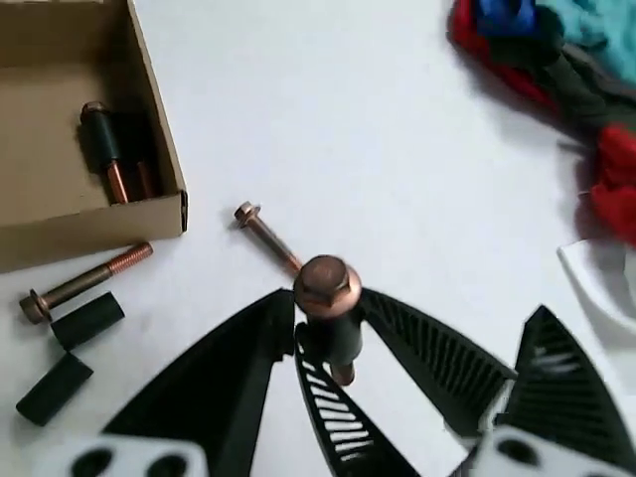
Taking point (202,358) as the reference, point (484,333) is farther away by 232 millimeters.
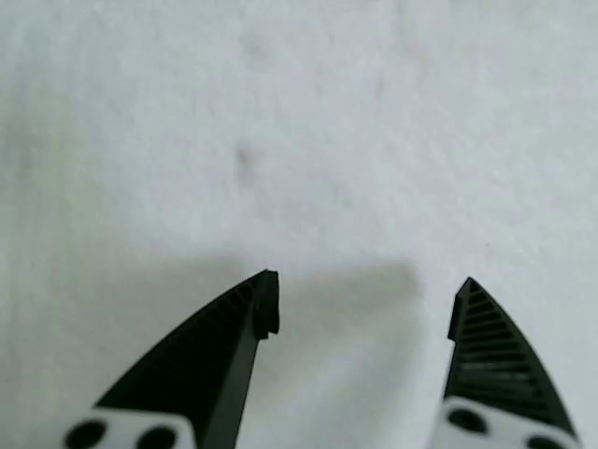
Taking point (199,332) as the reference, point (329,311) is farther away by 36 millimeters.
